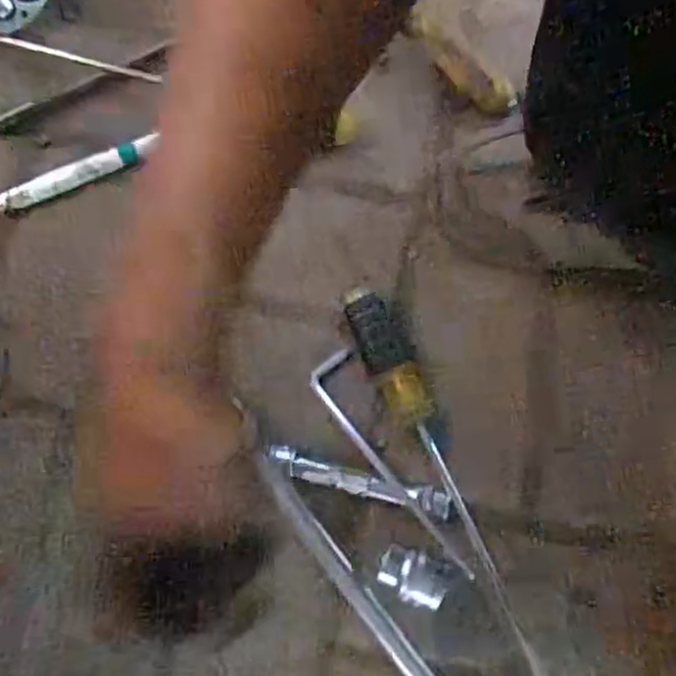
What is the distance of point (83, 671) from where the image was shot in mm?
470

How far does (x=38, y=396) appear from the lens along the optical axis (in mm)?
512

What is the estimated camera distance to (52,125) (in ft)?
1.828

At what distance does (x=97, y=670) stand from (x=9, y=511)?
0.127 metres

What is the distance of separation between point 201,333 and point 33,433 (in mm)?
143

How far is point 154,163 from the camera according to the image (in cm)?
55.2

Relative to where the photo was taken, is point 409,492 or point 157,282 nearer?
point 409,492

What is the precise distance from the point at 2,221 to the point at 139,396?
0.179m

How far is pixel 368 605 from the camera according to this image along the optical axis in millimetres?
460

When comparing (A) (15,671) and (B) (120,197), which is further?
(B) (120,197)

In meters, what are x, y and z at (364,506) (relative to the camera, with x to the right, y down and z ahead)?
(0.018, 0.115, 0.479)

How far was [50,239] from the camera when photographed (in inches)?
21.11

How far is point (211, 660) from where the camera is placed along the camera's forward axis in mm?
470

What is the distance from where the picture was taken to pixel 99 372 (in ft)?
1.697

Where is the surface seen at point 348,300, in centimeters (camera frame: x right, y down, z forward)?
(0.7, -2.7, 50.7)

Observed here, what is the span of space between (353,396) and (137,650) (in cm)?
22.9

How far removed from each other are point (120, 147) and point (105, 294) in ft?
0.392

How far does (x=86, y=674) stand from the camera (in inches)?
18.51

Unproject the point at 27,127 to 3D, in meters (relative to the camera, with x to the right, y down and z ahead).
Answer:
(-0.251, -0.170, 0.556)

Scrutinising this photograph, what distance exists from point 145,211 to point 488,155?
268mm
